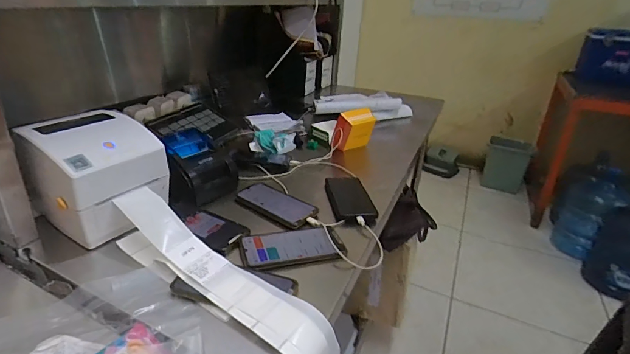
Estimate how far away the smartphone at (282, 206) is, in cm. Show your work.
Opposite edges: (238, 192), (306, 221)
Real size parallel to the image plane ≈ 15.4 cm
Size in the image = √((306 − 238)² + (221 − 192)²) = 74 px
Focal length ≈ 360 px
Distance from the camera = focal length × real size ÷ size in the image = 360 × 15.4 ÷ 74 = 74.9 cm
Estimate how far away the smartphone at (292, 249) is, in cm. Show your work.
Opposite edges: (240, 256), (343, 242)
Real size parallel to the image plane ≈ 17.5 cm
Size in the image = √((343 − 240)² + (256 − 242)²) = 104 px
Distance from the camera = focal length × real size ÷ size in the image = 360 × 17.5 ÷ 104 = 60.6 cm
